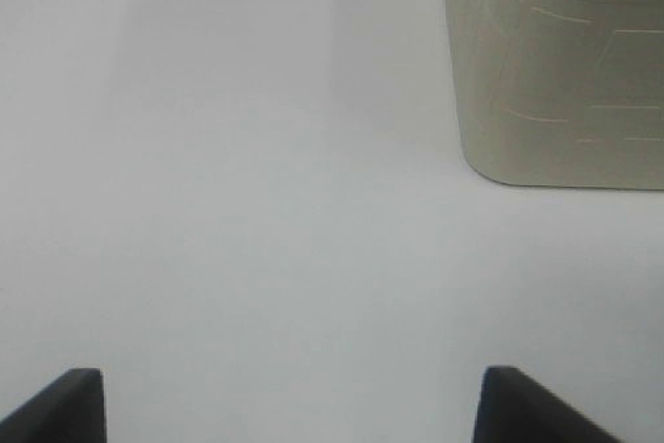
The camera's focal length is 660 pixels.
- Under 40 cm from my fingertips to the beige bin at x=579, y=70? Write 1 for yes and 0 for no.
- 1
